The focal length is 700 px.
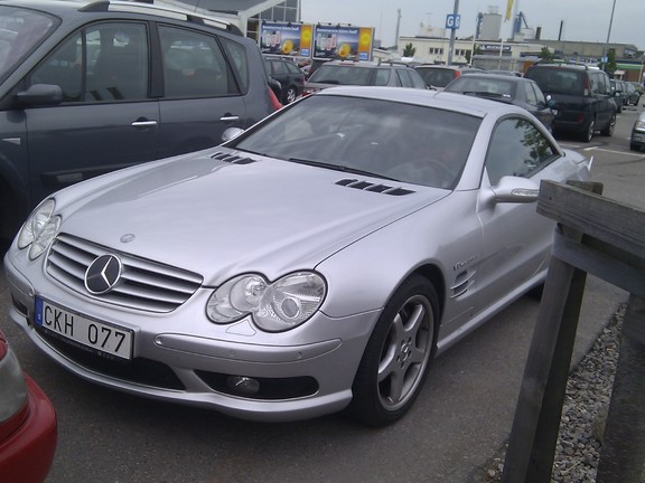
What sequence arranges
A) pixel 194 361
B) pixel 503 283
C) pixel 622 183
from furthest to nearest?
pixel 622 183 → pixel 503 283 → pixel 194 361

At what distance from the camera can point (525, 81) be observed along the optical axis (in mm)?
14059

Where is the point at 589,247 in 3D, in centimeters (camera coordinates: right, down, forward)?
(90, 2, 237)

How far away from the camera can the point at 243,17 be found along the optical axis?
112 ft

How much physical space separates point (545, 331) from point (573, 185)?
559 mm

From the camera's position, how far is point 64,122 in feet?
15.0

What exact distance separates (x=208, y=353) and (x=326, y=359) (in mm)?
448

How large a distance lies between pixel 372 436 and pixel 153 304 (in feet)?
3.67

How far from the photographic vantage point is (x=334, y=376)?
273 centimetres

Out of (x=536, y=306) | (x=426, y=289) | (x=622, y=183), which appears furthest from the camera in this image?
(x=622, y=183)

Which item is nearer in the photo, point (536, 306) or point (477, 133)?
point (477, 133)

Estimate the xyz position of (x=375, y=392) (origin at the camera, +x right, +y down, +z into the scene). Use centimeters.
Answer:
(22, 63, 294)

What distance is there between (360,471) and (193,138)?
3373mm

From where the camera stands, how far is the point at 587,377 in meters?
3.93

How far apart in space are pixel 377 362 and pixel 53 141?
2809mm

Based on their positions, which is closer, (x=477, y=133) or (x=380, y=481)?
(x=380, y=481)

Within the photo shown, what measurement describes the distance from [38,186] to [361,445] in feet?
9.16

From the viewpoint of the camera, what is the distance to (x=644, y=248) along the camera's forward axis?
2007mm

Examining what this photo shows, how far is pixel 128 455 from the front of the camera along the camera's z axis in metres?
2.73

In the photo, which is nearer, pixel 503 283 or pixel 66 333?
pixel 66 333

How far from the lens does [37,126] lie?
4.44 meters

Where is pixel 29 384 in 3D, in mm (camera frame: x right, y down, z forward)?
(-901, 439, 2144)

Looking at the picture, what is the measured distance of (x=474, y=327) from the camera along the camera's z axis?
3.80m
